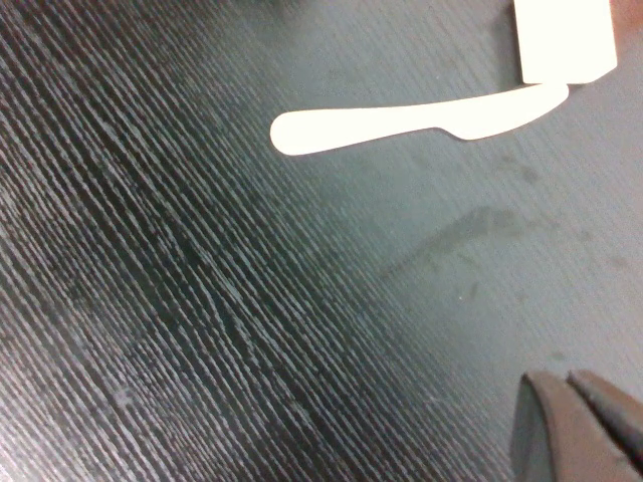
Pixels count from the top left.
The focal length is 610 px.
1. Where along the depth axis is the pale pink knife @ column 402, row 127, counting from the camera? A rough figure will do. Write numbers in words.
Thirty-five centimetres
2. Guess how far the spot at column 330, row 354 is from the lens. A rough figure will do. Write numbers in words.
Thirty-three centimetres
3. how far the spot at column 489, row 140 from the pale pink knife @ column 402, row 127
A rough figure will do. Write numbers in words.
Five centimetres
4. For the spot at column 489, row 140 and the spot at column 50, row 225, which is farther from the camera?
The spot at column 489, row 140
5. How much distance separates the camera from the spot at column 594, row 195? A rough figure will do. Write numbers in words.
Thirty-seven centimetres
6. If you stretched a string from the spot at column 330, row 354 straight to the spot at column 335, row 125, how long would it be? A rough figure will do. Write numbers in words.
Thirteen centimetres
